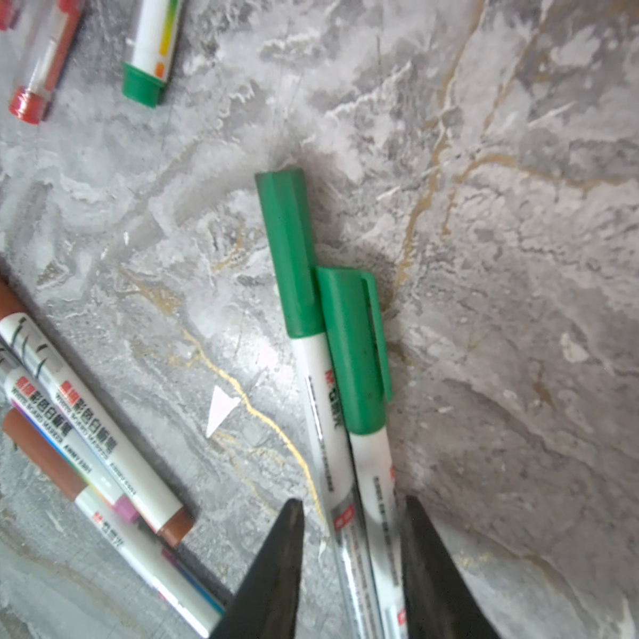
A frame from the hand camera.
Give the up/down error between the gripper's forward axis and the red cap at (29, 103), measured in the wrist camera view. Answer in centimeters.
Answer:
Up by 9.4 cm
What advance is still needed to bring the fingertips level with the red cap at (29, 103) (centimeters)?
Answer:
6.6 cm
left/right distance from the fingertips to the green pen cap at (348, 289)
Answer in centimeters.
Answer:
Left by 0.2 cm
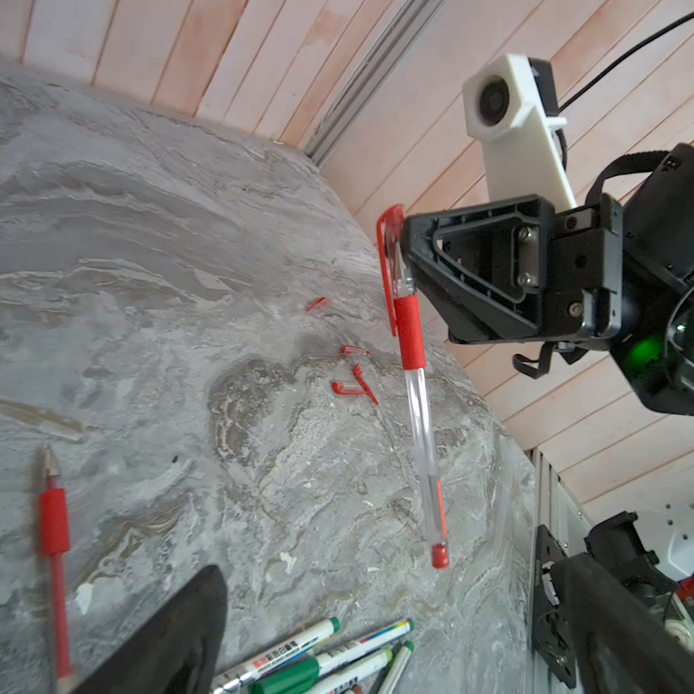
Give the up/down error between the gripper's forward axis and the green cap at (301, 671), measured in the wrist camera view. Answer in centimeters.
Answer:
Down by 17.4 cm
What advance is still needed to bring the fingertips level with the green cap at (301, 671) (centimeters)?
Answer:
6.5 cm
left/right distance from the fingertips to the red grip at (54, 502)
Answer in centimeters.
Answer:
Left by 16.9 cm
